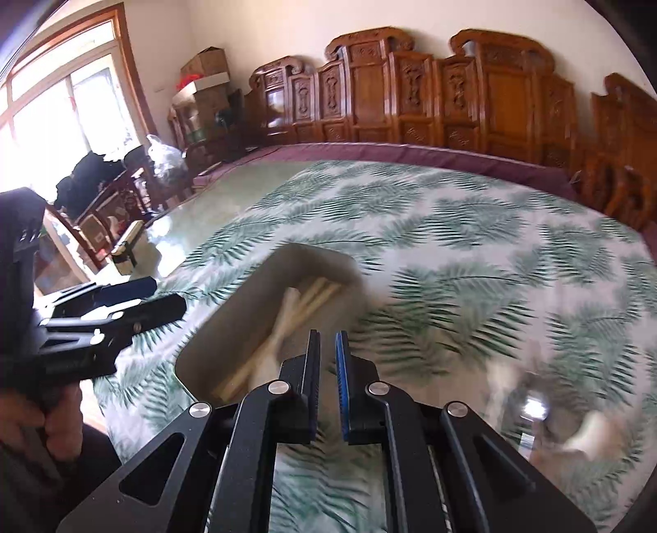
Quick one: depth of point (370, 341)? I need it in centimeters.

I'd estimate 25.2 cm.

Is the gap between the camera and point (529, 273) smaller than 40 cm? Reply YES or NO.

YES.

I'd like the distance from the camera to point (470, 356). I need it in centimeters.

21.2 cm, roughly.

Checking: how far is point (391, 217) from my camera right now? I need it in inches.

About 16.2 in from the camera.

